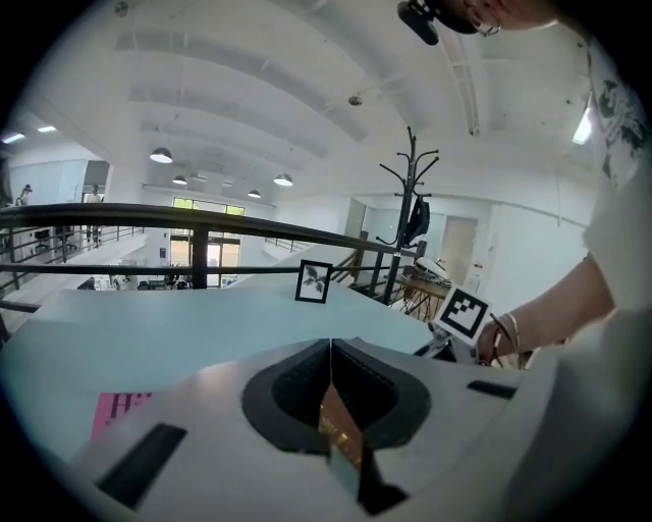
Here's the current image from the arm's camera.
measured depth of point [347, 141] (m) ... 3.34
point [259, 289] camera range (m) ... 0.57
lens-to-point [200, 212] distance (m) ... 0.46
